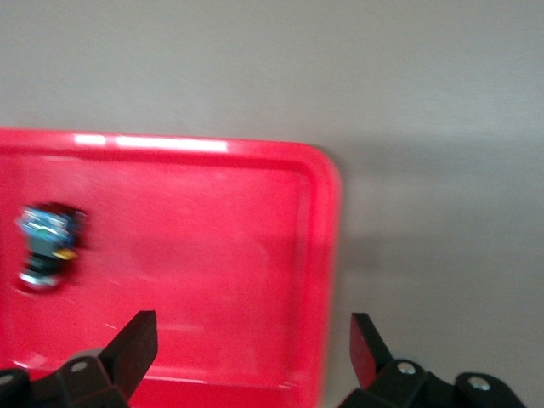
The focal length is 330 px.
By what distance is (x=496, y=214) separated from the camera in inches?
11.23

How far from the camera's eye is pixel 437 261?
295mm

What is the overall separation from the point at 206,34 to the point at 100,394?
263mm

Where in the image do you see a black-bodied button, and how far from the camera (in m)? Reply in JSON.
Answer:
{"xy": [49, 242], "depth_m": 0.274}

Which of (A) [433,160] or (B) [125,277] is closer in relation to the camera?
(A) [433,160]

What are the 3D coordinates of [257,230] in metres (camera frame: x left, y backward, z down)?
(0.015, -0.294, 0.021)

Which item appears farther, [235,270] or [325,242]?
[235,270]

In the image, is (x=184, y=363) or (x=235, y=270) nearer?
(x=235, y=270)

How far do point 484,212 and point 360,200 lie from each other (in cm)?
10.9

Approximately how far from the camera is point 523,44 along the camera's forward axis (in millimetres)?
258

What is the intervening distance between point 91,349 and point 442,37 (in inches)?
16.74

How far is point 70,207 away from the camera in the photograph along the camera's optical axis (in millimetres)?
295

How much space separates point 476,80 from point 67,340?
443 mm

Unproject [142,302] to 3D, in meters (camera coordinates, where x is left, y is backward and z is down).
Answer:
(0.126, -0.313, 0.090)

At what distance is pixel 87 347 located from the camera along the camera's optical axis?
0.326 metres

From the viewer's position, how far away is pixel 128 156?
0.916ft

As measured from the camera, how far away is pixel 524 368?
12.29 inches

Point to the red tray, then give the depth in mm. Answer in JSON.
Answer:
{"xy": [195, 170], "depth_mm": 286}

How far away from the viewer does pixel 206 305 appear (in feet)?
1.019
